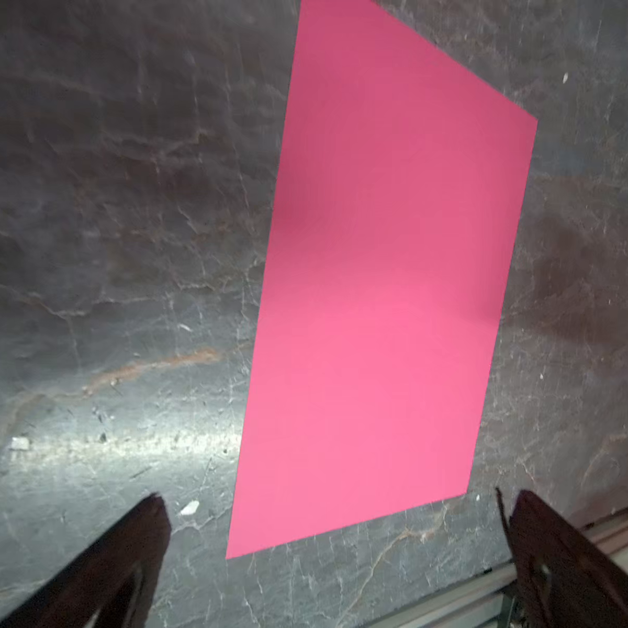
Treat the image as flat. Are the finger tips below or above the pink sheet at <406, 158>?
below

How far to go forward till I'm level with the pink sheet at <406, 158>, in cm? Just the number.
17.5

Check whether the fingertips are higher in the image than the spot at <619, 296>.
no

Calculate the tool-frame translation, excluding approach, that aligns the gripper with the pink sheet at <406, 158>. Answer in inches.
1.7 right, then 2.7 up

